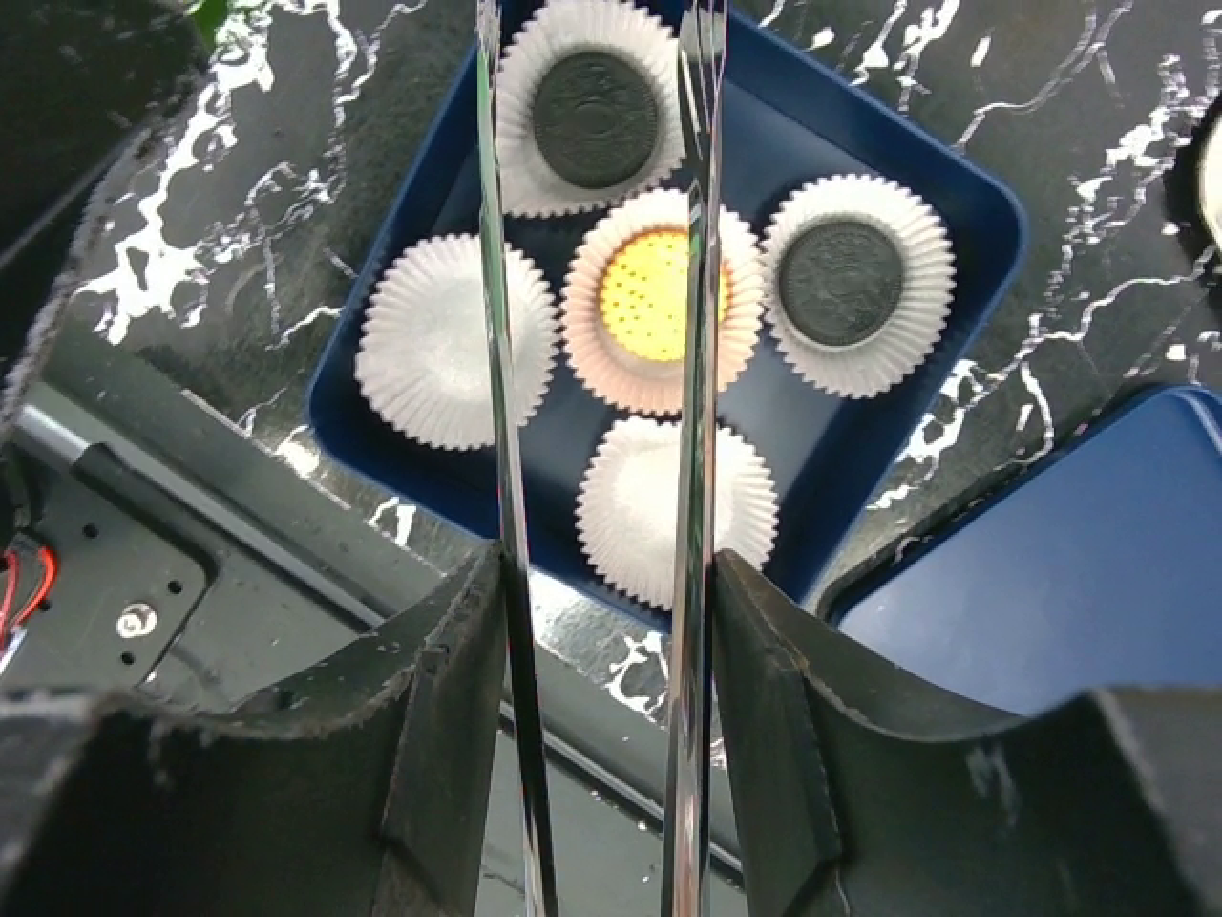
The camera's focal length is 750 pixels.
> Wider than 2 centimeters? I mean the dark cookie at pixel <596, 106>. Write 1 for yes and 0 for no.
1
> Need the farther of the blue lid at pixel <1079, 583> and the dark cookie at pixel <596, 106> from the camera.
blue lid
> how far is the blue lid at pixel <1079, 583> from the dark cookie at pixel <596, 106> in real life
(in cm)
27.8
